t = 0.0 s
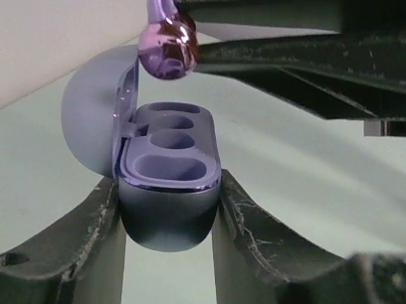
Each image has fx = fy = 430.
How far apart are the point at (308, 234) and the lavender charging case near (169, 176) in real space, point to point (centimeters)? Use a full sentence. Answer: A string stretched from the point at (308, 234) to the lavender charging case near (169, 176) would measure 47.1 centimeters.
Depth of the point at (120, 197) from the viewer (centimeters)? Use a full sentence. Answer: From the lens, the point at (120, 197) is about 11.1 centimeters away.
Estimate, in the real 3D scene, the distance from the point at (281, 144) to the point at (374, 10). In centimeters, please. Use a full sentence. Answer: The point at (374, 10) lies at a distance from the point at (281, 144) of about 55.3 centimeters.
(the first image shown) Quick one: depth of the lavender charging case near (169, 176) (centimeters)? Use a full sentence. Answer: The lavender charging case near (169, 176) appears at a camera distance of 11.3 centimeters.
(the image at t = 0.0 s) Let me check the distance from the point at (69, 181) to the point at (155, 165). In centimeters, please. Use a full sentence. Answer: The point at (155, 165) lies at a distance from the point at (69, 181) of about 49.0 centimeters.
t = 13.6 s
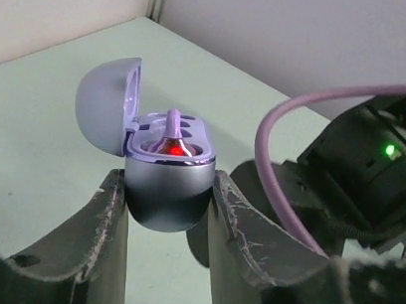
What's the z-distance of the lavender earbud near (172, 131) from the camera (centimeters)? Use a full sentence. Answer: As far as I can tell, the lavender earbud near (172, 131) is 12.6 centimeters from the camera.
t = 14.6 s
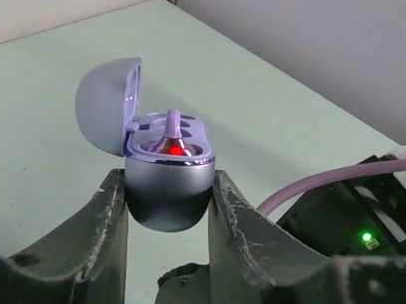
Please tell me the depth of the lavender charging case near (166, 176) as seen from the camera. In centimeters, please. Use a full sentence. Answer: The camera sees the lavender charging case near (166, 176) at a depth of 12.0 centimeters.
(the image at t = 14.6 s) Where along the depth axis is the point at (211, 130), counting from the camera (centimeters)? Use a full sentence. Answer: Seen from the camera, the point at (211, 130) lies at a depth of 70.7 centimeters.
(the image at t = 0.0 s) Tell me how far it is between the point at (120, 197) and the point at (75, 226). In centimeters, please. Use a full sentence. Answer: distance from the point at (120, 197) to the point at (75, 226) is roughly 2.2 centimeters
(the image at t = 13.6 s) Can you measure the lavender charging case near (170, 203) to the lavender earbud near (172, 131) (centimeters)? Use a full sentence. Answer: The straight-line distance between the lavender charging case near (170, 203) and the lavender earbud near (172, 131) is 2.1 centimeters.
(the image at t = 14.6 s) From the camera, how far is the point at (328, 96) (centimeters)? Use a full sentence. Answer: In camera coordinates, the point at (328, 96) has a depth of 95.3 centimeters.
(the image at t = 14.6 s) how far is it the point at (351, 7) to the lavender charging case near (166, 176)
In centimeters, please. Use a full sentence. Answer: The distance of the point at (351, 7) from the lavender charging case near (166, 176) is about 83.5 centimeters.
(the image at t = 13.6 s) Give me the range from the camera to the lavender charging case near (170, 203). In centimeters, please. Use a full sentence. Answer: The distance from the camera to the lavender charging case near (170, 203) is 12.4 centimeters.
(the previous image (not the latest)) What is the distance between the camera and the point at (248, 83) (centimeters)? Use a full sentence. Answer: From where the picture was taken, the point at (248, 83) is about 91.4 centimeters away.
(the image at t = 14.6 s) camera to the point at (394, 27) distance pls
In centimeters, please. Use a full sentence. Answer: The range from the camera to the point at (394, 27) is 81.6 centimeters.
